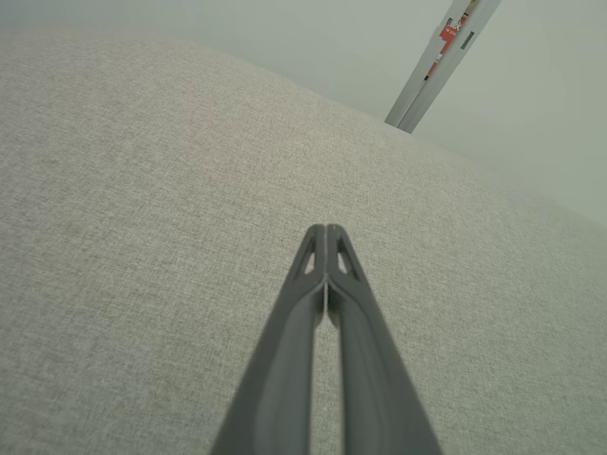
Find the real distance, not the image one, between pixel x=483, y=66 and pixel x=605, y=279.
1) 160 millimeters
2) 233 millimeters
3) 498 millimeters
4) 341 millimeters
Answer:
3
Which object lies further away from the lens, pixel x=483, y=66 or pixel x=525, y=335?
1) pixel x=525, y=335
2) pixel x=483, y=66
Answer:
2
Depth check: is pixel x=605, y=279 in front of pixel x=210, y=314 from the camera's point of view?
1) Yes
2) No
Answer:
2
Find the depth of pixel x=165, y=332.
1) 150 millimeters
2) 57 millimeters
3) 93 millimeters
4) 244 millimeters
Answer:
1
